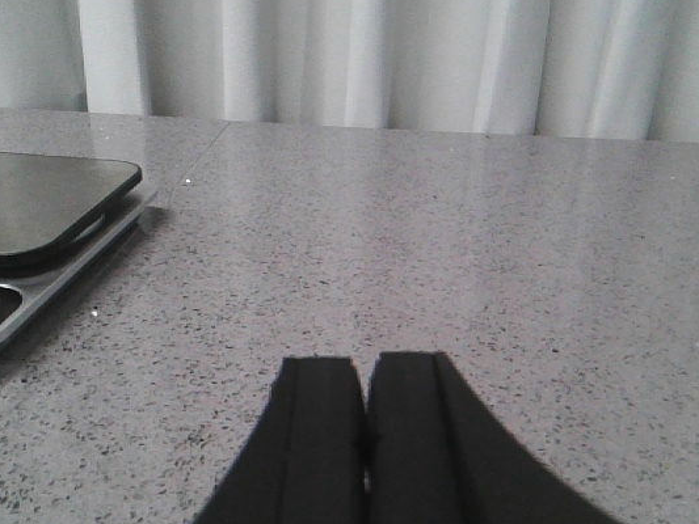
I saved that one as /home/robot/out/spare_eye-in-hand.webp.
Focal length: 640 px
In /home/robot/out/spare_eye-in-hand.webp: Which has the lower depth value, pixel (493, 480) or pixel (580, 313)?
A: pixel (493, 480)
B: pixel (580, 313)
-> A
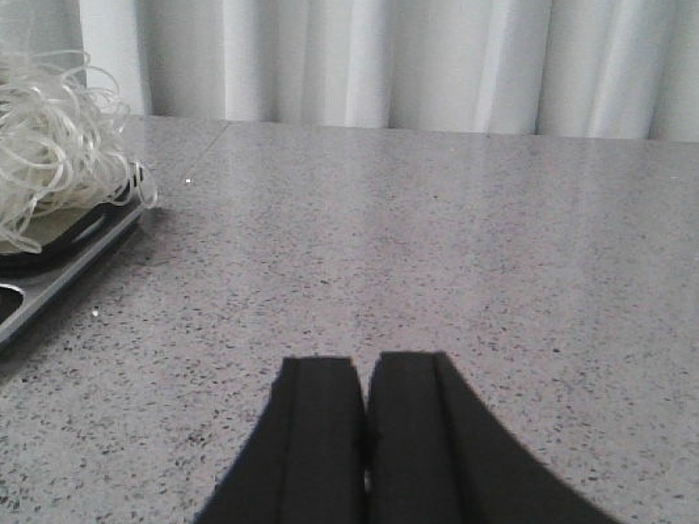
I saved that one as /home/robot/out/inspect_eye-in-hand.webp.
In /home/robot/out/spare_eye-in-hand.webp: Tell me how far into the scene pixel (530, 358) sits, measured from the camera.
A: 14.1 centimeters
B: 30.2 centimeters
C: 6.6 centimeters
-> B
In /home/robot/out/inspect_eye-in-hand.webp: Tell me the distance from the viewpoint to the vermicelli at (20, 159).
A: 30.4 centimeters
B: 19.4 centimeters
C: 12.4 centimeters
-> A
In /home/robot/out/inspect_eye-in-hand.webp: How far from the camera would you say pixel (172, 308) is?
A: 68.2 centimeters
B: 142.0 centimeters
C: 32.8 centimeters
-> C
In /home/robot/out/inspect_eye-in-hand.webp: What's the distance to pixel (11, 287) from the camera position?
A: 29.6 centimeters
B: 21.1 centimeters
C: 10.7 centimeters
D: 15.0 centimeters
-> A
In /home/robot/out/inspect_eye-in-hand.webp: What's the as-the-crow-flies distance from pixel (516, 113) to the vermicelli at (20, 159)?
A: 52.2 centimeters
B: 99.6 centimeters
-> A
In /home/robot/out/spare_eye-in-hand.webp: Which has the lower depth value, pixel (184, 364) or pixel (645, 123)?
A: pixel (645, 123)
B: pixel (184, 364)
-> B
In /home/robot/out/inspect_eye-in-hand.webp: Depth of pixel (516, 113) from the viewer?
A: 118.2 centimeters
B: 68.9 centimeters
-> B
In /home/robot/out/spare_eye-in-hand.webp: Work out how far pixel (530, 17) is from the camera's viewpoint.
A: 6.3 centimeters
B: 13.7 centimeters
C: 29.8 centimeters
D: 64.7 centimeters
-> D
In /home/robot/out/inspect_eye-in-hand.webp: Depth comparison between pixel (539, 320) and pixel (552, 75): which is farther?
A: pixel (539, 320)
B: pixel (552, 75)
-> B
